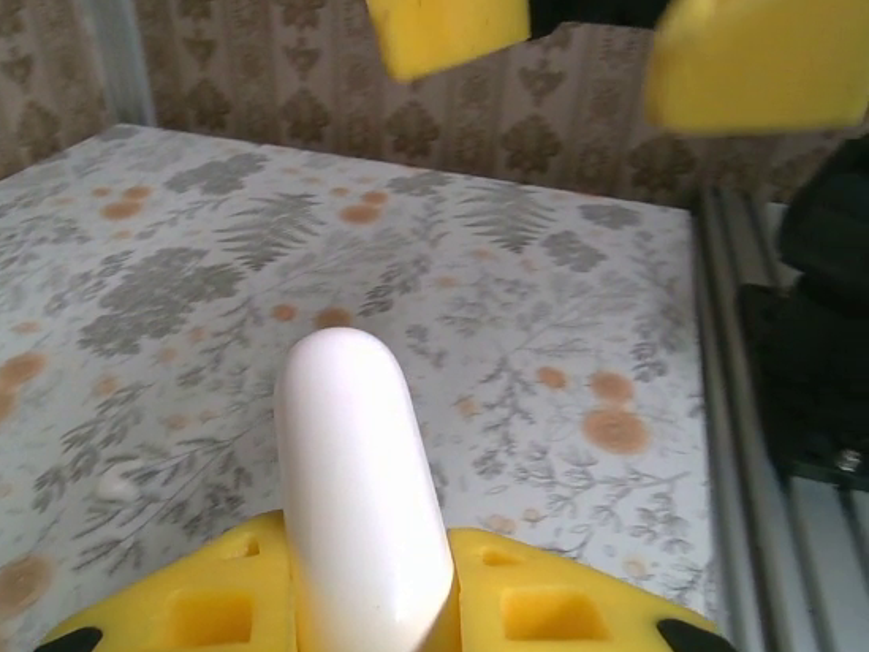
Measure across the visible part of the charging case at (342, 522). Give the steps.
Real size ≈ 2.0 cm
Endpoints: (287, 529), (439, 512)
Size in pixels = √((439 − 287)² + (529 − 512)²) = 153 px
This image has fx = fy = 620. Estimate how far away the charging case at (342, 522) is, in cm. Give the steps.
Depth = focal length × real size ÷ size in pixels = 620 × 2.0 ÷ 153 = 8.1 cm
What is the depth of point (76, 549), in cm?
30.9
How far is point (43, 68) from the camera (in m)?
0.72
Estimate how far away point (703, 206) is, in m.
0.63
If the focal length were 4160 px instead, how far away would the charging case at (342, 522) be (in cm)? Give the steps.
Depth = focal length × real size ÷ size in pixels = 4160 × 2.0 ÷ 153 = 54.4 cm
